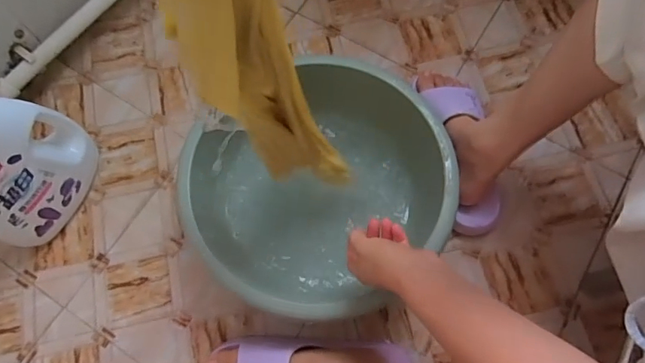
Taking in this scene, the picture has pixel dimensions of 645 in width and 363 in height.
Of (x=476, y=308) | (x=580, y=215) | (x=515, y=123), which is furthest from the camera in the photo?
(x=580, y=215)

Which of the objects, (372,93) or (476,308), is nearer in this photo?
(476,308)

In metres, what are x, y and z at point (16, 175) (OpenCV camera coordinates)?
(-0.365, -0.008, 0.527)

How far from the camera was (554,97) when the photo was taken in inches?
19.70

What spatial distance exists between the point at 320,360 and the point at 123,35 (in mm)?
641

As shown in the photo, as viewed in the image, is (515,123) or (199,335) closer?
(515,123)

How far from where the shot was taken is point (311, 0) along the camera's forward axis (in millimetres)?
781

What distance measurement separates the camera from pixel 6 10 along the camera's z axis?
2.120ft

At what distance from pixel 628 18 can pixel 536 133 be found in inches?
6.33

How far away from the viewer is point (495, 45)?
2.446 feet

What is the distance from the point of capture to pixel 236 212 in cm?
63.2

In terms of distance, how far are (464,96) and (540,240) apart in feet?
0.78

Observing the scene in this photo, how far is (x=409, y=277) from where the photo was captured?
0.39m

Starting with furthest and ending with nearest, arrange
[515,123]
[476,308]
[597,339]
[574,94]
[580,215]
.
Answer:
1. [580,215]
2. [597,339]
3. [515,123]
4. [574,94]
5. [476,308]

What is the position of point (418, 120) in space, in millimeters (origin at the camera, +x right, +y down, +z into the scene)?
(135, -85, 622)

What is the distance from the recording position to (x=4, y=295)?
2.036 ft

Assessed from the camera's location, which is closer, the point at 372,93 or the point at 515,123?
the point at 515,123

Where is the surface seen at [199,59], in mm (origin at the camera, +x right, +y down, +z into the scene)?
(-75, -74, 271)

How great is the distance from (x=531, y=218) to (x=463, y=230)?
109 millimetres

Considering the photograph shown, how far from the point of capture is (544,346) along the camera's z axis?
31.4 cm

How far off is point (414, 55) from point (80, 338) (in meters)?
0.67

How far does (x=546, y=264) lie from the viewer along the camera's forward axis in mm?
631

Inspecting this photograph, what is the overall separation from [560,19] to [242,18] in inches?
26.63
